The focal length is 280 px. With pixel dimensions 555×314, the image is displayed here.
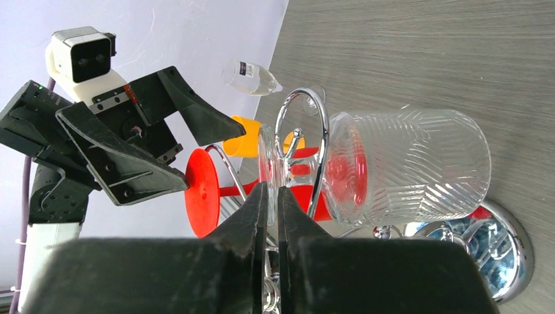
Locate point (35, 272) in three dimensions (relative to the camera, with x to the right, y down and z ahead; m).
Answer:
(-0.320, 0.151, 0.369)

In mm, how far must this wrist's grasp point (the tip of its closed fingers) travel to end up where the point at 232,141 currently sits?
434

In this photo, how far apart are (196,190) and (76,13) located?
58.3 cm

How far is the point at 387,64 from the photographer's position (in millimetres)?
495

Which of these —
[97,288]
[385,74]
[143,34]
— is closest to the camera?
[97,288]

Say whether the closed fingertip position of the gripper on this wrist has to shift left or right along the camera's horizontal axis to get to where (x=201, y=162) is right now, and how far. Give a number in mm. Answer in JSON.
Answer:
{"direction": "left", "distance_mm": 59}

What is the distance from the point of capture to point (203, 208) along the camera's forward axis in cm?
22.6

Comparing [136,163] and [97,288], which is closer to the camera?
[97,288]

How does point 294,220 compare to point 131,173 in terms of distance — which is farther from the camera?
point 131,173

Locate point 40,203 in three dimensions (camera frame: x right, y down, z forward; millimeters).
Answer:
(-279, 54, 328)

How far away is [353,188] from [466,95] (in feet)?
1.162

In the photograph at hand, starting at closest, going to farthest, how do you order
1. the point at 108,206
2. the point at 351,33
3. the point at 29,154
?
the point at 29,154
the point at 351,33
the point at 108,206

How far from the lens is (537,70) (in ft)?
1.103

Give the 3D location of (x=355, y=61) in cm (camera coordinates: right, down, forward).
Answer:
(14.9, -18.9, 55.3)

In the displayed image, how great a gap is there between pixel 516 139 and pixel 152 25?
28.59 inches

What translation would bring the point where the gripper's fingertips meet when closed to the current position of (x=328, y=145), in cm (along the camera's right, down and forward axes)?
(2.9, -2.3, 0.1)

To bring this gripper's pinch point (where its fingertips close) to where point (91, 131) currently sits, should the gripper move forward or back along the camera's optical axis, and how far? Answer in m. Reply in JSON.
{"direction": "forward", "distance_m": 0.091}

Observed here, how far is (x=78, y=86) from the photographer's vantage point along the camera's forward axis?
0.271 meters

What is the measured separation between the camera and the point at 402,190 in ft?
0.455

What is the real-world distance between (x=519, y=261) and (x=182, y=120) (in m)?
0.745

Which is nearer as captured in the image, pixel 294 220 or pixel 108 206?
pixel 294 220

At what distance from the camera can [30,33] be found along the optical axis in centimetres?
54.9

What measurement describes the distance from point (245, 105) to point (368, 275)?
33.48 inches

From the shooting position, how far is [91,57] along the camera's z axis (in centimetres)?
26.8

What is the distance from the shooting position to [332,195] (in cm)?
15.0

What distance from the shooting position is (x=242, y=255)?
4.3cm

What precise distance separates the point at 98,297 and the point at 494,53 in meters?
0.483
